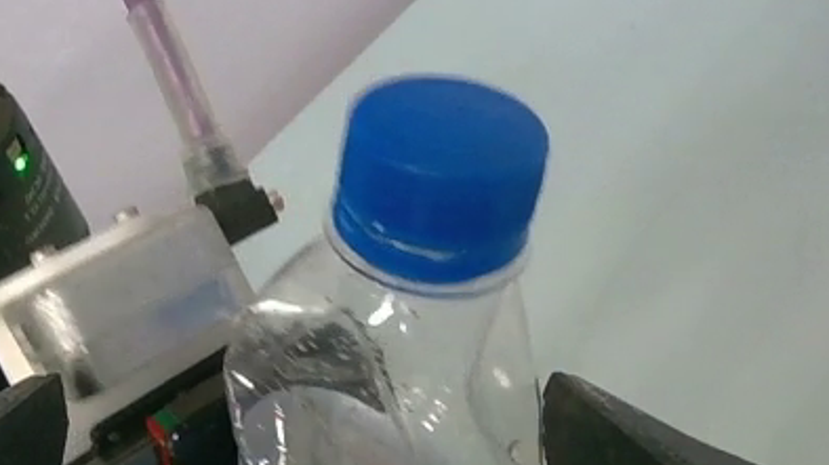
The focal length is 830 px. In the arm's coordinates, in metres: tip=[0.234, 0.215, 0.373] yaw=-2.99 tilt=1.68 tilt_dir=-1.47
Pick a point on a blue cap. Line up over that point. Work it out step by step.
Blue cap: pixel (442, 175)
Going straight down, the gripper lands at: (301, 392)
Error right in the picture ≈ 0.041 m
Error up in the picture ≈ -0.007 m (measured parallel to the ground, though from here the point appears above the landing spot)
Picture right, in the arm's axes = (cos(yaw), sin(yaw)) = (cos(-2.99), sin(-2.99)) = (-0.989, -0.151)
Picture up, in the arm's axes = (-sin(yaw), cos(yaw)) = (0.151, -0.989)
Move = error right × picture right + error up × picture up = 0.041 × (-0.989, -0.151) + (-0.007) × (0.151, -0.989) = (-0.042, 0.001) m
Target = tip + move = (0.234, 0.215) + (-0.042, 0.001) = (0.192, 0.216) m
Length of the move = √((-0.042)² + 0.001²) = 0.042 m
Lined up already (within 0.02 m)? 0.042 ≥ 0.02, so no
